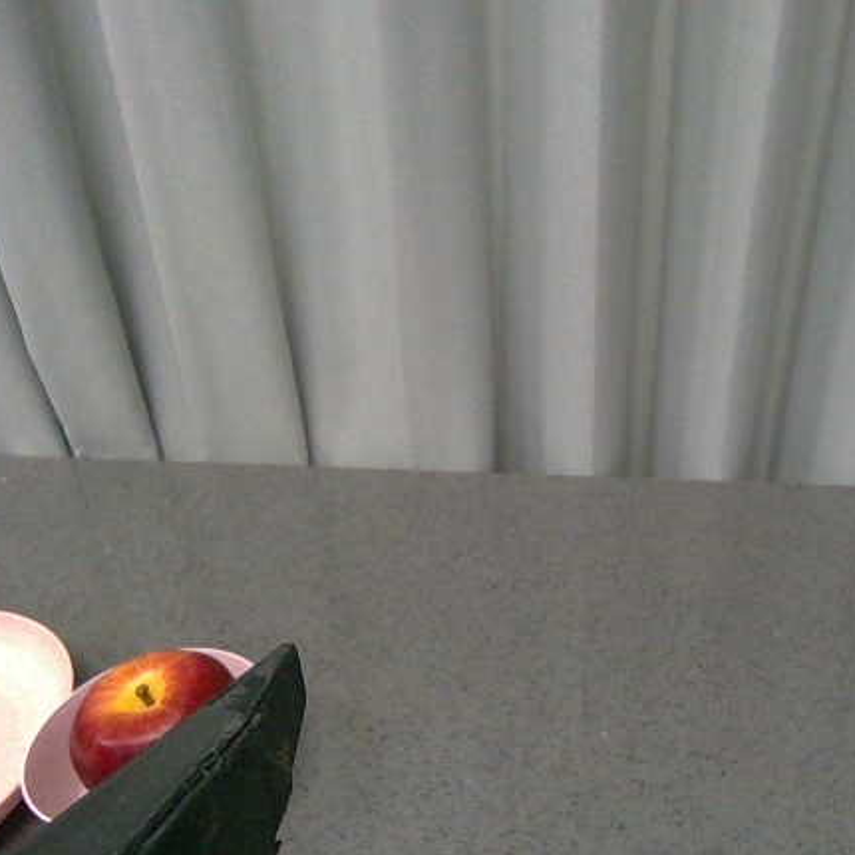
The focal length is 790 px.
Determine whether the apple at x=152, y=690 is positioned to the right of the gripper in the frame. No
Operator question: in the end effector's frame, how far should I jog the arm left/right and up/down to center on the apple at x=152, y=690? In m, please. Left: 0.205 m; down: 0.213 m
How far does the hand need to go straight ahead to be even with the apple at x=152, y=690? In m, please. 0.210 m
